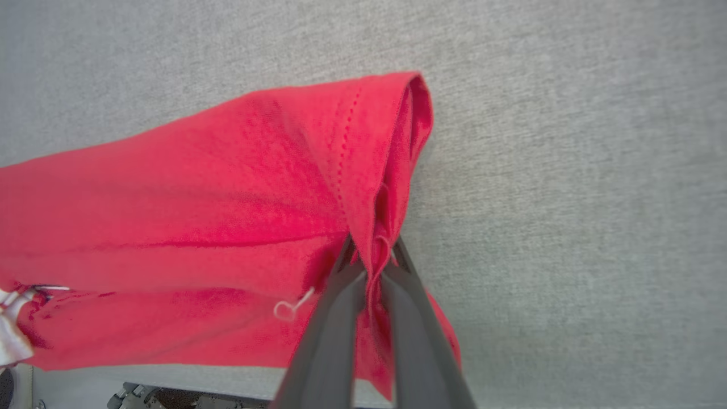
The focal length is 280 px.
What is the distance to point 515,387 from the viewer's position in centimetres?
11.3

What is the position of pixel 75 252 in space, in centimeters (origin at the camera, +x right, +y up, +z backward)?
(-17.1, -2.9, -16.0)

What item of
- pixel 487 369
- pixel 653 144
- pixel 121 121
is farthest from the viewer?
pixel 121 121

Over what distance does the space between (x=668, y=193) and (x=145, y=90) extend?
0.239 metres

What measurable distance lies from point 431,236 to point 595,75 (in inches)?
3.26

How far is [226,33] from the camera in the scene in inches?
5.27

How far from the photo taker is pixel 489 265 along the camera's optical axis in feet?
0.363

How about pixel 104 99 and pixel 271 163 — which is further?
pixel 104 99

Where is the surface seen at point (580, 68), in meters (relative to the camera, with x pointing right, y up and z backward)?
(0.078, 0.049, -0.096)

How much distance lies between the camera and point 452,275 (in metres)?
0.115

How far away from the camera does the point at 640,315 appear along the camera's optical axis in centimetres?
9.8

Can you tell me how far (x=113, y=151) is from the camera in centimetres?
14.1

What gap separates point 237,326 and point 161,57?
14.7 cm

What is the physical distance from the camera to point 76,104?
165mm

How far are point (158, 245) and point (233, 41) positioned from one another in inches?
4.23

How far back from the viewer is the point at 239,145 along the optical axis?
0.114m

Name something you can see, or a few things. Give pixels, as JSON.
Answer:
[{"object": "bunched red hem", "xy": [375, 227]}]

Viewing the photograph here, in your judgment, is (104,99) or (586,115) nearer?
(586,115)
